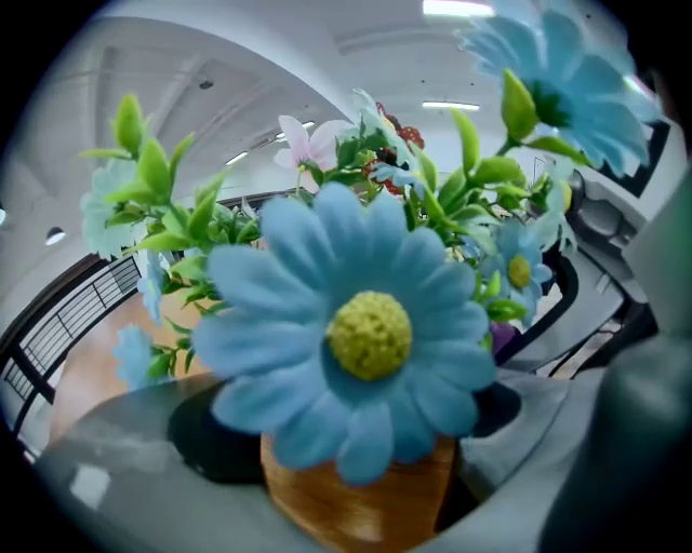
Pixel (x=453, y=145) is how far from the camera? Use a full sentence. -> The depth of pixel (x=453, y=145) is 121.6 in.
